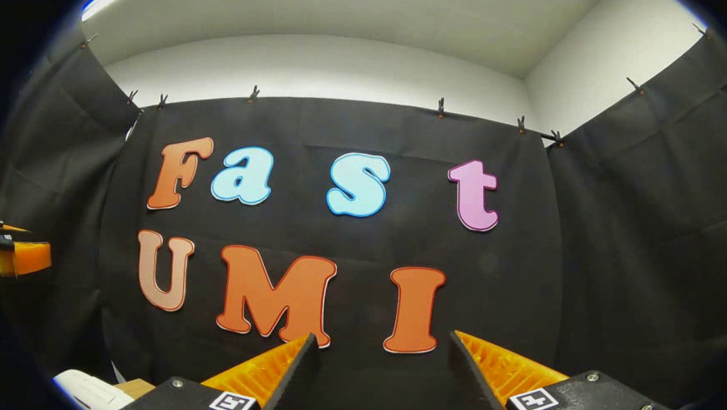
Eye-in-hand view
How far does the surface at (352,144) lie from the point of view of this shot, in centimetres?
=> 91.9 cm
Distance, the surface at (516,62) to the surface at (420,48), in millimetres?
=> 1077 mm
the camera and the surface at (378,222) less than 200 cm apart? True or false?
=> true
